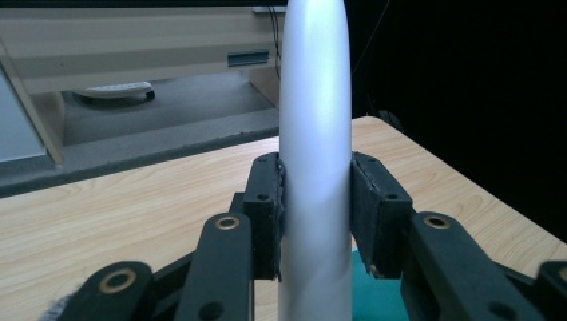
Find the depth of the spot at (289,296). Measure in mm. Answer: It's about 94 millimeters away.
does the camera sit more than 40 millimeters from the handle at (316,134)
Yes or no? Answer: yes
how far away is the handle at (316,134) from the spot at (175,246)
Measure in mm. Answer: Straight line: 260 millimeters.
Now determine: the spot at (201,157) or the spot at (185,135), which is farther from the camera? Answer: The farther one is the spot at (185,135).
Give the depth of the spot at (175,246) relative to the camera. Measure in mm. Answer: Somewhere near 300 millimeters.
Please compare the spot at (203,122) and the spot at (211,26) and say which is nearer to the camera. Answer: The spot at (211,26), I think.
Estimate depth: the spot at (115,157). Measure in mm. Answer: The spot at (115,157) sits about 1262 millimeters away.
